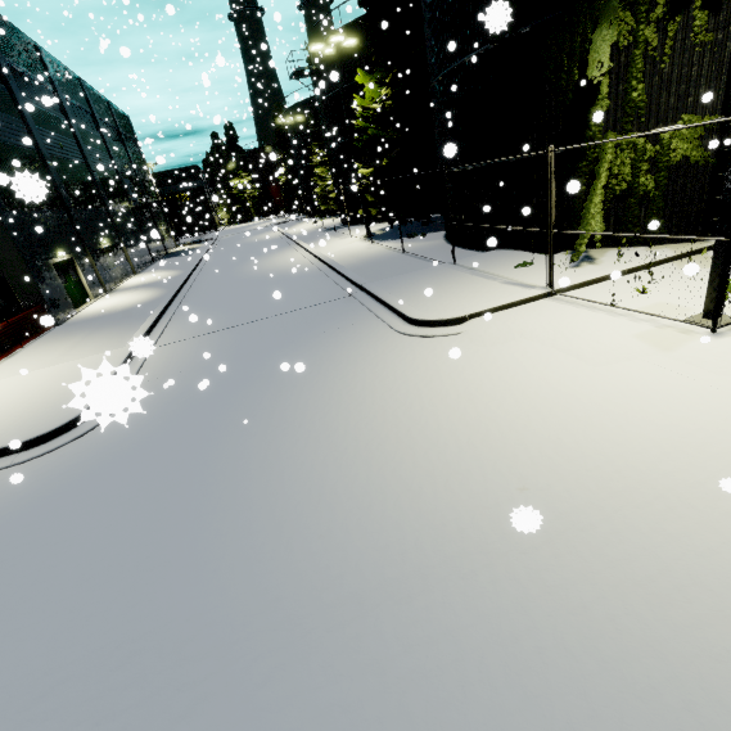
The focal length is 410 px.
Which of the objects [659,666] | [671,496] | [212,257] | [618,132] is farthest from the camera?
[212,257]

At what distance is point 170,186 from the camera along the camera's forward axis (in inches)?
2895

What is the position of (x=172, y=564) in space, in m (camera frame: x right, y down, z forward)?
(-2.16, 2.24, 4.53)

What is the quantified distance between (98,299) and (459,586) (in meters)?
27.2

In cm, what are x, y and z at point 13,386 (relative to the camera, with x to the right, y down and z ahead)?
(-963, 58, 1121)

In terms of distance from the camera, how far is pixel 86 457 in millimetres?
7218

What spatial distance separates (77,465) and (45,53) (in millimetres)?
36071

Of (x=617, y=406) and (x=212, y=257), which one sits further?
(x=212, y=257)

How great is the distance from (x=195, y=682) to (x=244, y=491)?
7.84 feet

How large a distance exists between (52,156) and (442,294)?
88.5 ft

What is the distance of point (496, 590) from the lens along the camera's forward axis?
3.55 m

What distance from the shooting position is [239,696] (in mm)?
3145

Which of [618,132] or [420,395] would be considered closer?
[420,395]

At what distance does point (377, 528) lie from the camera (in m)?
4.44

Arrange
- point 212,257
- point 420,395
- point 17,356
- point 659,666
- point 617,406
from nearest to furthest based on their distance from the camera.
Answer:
point 659,666, point 617,406, point 420,395, point 17,356, point 212,257

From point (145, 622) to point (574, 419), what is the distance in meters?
5.52

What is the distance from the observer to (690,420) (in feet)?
16.7

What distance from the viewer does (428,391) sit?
23.0ft

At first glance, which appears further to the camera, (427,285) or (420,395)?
(427,285)

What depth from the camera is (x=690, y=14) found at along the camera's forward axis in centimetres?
936

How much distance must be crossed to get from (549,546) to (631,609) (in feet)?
2.53

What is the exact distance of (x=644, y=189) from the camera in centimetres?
1101

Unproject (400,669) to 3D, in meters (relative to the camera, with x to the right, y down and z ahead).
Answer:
(0.27, 2.37, 3.11)
